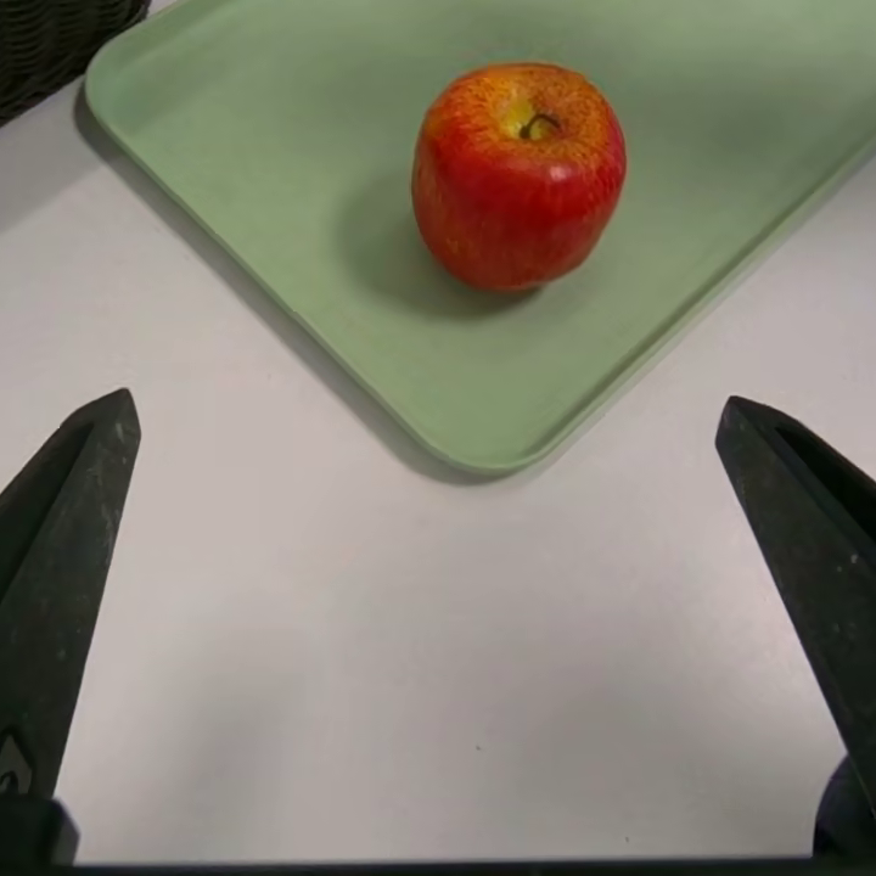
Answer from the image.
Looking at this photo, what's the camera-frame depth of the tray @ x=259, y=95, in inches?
14.1 in.
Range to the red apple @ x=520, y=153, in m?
0.263 m.
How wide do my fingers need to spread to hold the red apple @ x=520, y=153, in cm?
7.5 cm.
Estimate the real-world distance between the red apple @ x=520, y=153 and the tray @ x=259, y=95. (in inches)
6.0 in.
